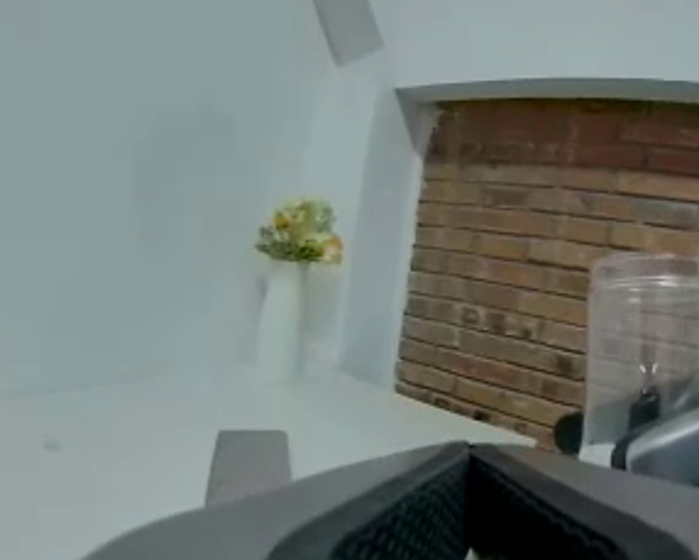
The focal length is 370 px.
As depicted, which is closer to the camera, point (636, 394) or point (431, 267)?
point (636, 394)

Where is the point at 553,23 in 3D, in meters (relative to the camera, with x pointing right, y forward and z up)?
(0.365, 0.556, 0.516)

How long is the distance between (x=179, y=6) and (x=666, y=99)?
0.91 m

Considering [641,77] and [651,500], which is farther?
[641,77]

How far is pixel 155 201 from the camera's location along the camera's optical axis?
0.64 m

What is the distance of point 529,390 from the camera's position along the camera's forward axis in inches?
28.71

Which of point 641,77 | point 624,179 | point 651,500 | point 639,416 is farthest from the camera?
point 624,179

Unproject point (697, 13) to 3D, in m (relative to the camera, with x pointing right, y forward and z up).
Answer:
(0.579, 0.373, 0.499)

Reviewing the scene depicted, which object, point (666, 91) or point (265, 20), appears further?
point (265, 20)

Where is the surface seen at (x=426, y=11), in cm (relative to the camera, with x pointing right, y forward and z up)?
(14.3, 74.2, 63.3)

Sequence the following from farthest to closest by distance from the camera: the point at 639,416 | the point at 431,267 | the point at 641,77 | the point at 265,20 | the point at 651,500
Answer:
the point at 431,267
the point at 265,20
the point at 641,77
the point at 639,416
the point at 651,500

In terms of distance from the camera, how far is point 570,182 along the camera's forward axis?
0.67m

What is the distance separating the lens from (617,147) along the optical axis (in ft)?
1.98

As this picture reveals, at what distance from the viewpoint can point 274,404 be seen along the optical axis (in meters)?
0.64

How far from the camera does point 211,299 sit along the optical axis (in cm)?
74.7

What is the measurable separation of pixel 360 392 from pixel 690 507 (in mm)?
705

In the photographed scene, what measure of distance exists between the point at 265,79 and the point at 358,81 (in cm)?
21.0

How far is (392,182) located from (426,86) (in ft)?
0.77

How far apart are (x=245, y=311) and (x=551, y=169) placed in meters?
0.73

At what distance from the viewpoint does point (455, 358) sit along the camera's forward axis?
84.7 centimetres

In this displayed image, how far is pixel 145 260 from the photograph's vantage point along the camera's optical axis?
0.65m

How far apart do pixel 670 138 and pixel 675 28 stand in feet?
0.74

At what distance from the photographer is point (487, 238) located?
0.80m
